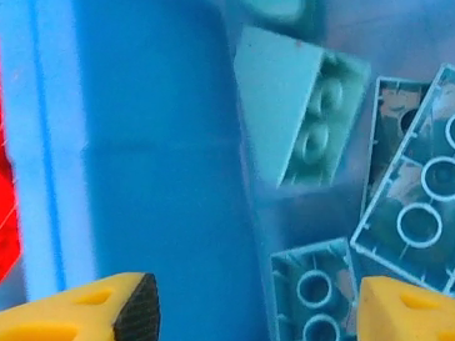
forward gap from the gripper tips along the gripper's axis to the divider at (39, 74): 0.040 m
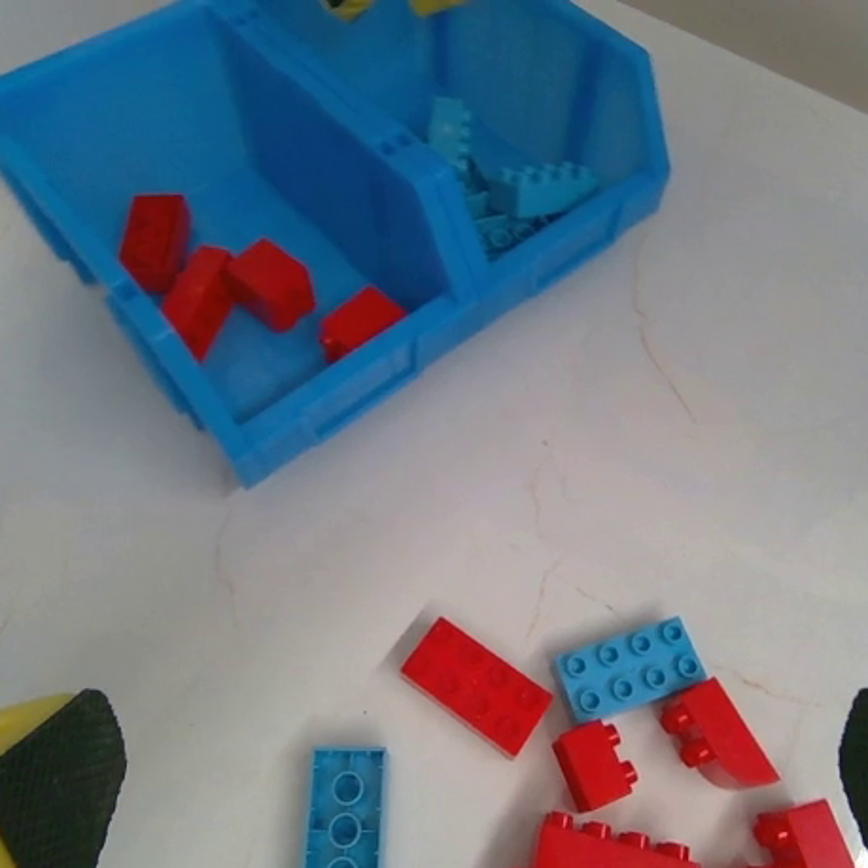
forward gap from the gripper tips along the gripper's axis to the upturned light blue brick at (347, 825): 0.139 m
